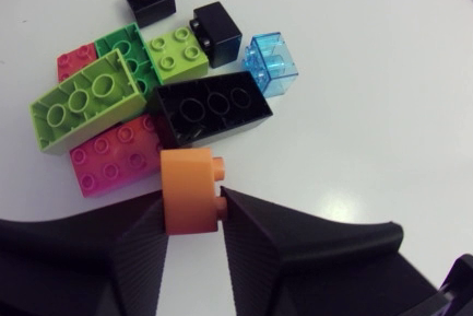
Input: How long is the small orange brick at (191, 190), as best you can tell?
A: 5.9 centimeters B: 2.5 centimeters C: 9.0 centimeters D: 3.8 centimeters
Output: D
Input: Hey, how wide's the small orange brick at (191, 190)?
A: 2.3 centimeters B: 3.8 centimeters
Output: A
Input: Determine whether the long black brick at (210, 108) is narrower than 2 centimeters.
A: No B: Yes
Output: A
Input: Can you see whether the small red brick at (77, 59) or the long black brick at (210, 108) is farther from the camera?
A: the small red brick B: the long black brick
Output: A
Input: Which one's further back, the long lime brick at (84, 106) or the small lime brick at (177, 51)?
A: the long lime brick B: the small lime brick
Output: B
Input: Let me know the depth of the long pink brick at (117, 154).
A: 13.5 centimeters B: 26.7 centimeters
Output: A
